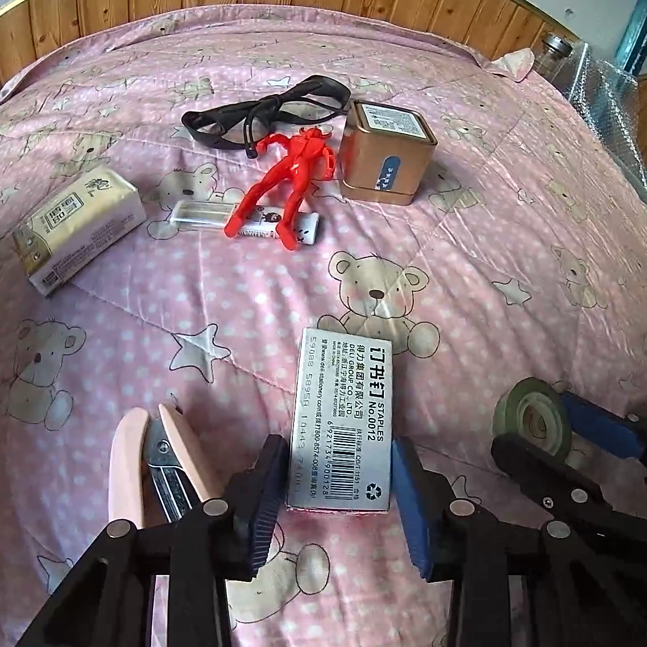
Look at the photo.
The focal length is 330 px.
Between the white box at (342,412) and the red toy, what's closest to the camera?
white box
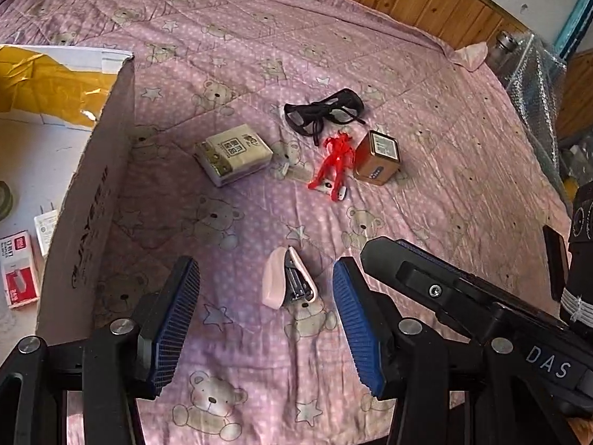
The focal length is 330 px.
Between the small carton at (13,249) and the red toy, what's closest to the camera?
small carton
